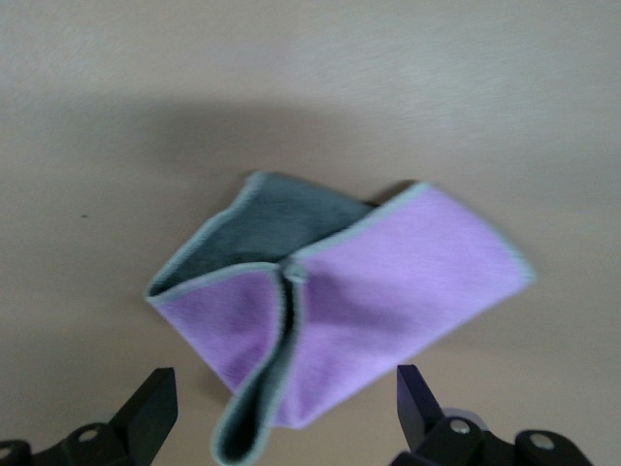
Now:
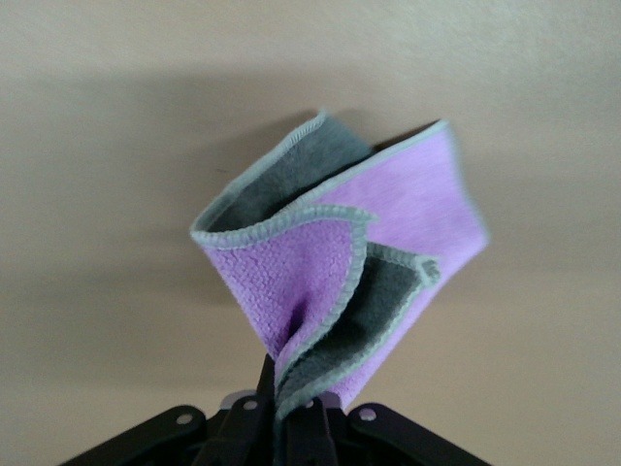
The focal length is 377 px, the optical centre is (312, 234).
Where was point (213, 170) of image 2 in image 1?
[71, 212]
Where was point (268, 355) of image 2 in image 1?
on the gripper
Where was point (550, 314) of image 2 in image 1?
hidden
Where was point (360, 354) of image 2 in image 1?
moved
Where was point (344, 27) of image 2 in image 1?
[229, 66]
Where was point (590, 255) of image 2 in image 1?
[513, 360]
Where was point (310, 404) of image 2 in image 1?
on the gripper
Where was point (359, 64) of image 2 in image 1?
[245, 110]
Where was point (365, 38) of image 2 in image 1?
[252, 81]
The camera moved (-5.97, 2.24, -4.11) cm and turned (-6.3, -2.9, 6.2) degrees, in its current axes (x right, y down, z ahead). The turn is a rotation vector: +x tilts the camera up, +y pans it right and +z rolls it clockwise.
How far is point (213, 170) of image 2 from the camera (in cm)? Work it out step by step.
In image 1: (71, 212)
Lens distortion: small
With the camera's turn undone = (71, 212) rotated by (6.3, 2.9, -6.2) degrees = (92, 196)
Parallax in x = 92 - 213 = -121 px
Pixels from centre = 92 - 312 = -220 px
Depth = (focal length × move right - pixels from centre × move ahead) / parallax = (377 × (-5.97) - (-220) × (-4.11)) / (-121) = (-2250.69 - 904.2) / (-121) = -3154.89 / (-121) = 26.1 cm
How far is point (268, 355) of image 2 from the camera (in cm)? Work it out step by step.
In image 1: it moves with the camera, so can't triangulate
Estimated depth ≈ 15.4 cm
